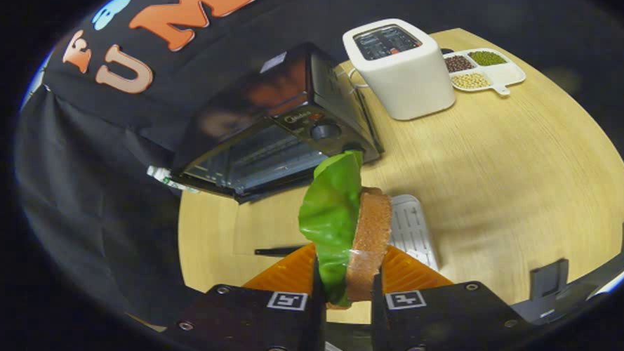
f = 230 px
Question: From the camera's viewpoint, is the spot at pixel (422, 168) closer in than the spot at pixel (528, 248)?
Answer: No

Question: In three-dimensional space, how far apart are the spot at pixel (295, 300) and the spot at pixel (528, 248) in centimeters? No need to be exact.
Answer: I'd say 29 centimeters.

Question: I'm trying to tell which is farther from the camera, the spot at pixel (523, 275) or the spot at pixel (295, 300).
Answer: The spot at pixel (523, 275).

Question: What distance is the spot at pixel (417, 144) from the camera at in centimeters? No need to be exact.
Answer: Depth: 36 centimeters.

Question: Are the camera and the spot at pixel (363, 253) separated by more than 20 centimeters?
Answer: No

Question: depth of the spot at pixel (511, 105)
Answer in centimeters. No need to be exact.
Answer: I'd say 28 centimeters.

